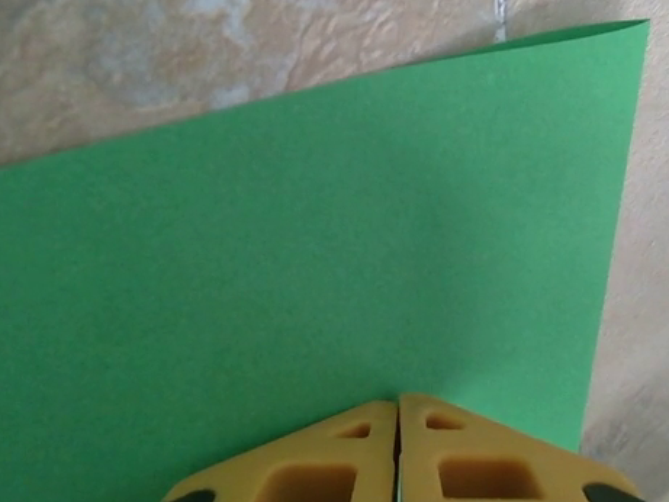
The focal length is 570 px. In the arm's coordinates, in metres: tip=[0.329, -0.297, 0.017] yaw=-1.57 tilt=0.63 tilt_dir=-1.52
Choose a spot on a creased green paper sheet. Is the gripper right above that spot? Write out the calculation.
Creased green paper sheet: pixel (160, 298)
Going straight down, the gripper lands at: (393, 420)
Error right in the image ≈ -0.032 m
Error up in the image ≈ 0.036 m
Image right, in the arm's axes = (cos(yaw), sin(yaw)) = (cos(-1.57), sin(-1.57)) = (0.001, -1.000)
Image up, in the arm's axes = (-sin(yaw), cos(yaw)) = (1.000, 0.001)
Move = error right × image right + error up × image up = -0.032 × (0.001, -1.000) + 0.036 × (1.000, 0.001) = (0.036, 0.032) m
Target = tip + move = (0.329, -0.297) + (0.036, 0.032) = (0.365, -0.265) m
Length of the move = √(0.036² + 0.032²) = 0.048 m
Lined up (within 0.02 m)? 0.048 ≥ 0.02, so no
